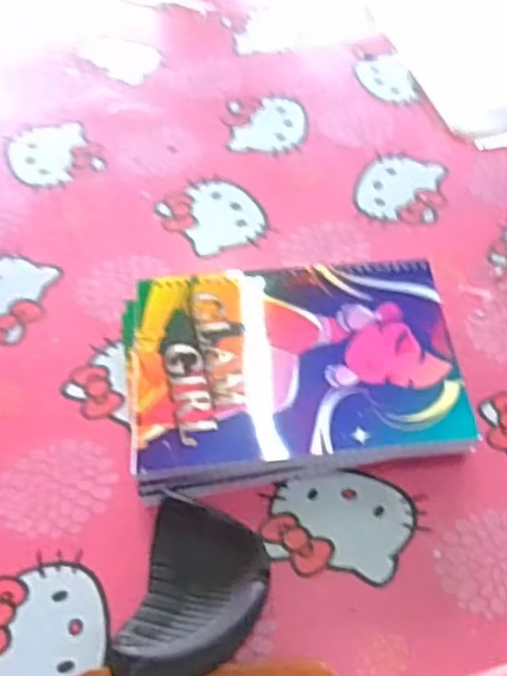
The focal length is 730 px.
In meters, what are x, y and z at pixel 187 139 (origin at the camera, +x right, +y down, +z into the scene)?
(-0.054, -0.166, 0.649)

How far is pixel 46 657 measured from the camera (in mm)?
377

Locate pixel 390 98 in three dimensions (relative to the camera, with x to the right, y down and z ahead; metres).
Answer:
(0.127, -0.217, 0.685)

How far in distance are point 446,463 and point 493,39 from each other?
49.8 centimetres

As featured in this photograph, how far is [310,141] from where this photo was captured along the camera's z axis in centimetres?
64.8

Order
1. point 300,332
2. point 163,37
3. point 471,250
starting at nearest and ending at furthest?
1. point 300,332
2. point 471,250
3. point 163,37

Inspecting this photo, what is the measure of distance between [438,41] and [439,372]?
44.3 centimetres

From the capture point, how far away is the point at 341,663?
0.364 m

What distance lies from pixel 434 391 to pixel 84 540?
22.1 cm

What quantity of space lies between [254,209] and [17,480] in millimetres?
273

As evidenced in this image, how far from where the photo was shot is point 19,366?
505 millimetres

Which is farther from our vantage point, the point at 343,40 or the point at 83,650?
the point at 343,40

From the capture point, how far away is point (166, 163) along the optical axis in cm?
63.1

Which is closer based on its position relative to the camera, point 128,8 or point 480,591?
point 480,591

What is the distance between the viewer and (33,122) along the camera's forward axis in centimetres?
67.3

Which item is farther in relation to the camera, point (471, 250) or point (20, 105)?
point (20, 105)

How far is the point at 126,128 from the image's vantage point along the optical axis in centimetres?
66.3

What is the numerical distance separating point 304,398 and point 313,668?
15.3cm

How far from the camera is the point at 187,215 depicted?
0.590 meters

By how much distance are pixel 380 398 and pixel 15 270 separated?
0.289 m

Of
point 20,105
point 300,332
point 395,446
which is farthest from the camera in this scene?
point 20,105

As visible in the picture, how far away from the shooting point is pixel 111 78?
714 mm

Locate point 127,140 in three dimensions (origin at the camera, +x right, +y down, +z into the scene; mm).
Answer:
(-104, -165, 653)
